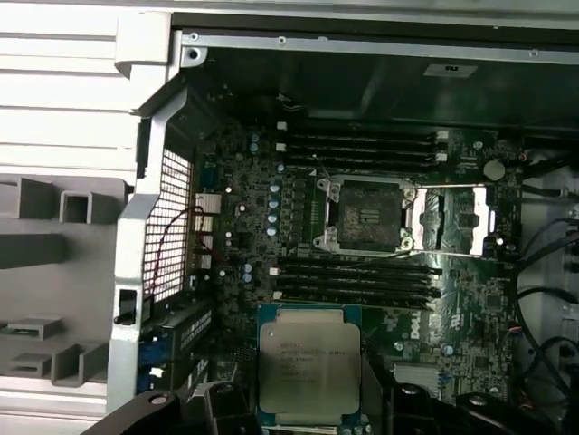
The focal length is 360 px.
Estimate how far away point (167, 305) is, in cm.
27.5
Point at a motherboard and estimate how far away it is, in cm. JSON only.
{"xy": [393, 221], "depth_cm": 34.0}
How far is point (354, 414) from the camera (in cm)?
15.0
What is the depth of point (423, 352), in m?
0.34
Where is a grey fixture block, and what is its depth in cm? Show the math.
Pixel: (23, 249)
Endpoints: (33, 234), (33, 265)
Span in pixels = 265 - 234 = 31 px
True span: about 2.9 cm
Depth = focal length * true span / span in pixels = 360 * 2.9 / 31 = 33.7 cm
